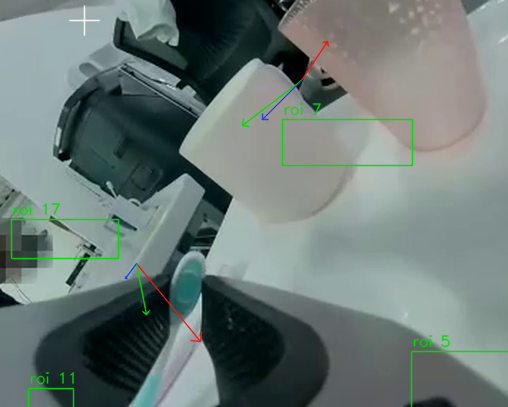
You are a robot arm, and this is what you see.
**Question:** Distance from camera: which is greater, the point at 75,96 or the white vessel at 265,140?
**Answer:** The point at 75,96.

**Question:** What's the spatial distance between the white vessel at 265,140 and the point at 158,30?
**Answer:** 0.584 metres.

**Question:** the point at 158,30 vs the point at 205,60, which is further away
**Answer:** The point at 205,60.

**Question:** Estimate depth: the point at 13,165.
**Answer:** 0.680 metres.

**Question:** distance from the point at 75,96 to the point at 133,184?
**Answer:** 0.485 metres.

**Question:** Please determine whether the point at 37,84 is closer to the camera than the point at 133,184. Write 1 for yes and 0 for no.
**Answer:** 0

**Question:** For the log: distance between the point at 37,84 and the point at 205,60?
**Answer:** 2.093 metres.

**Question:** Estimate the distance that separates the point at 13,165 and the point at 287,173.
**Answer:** 1.392 metres.

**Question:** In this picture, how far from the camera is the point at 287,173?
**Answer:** 0.133 metres.

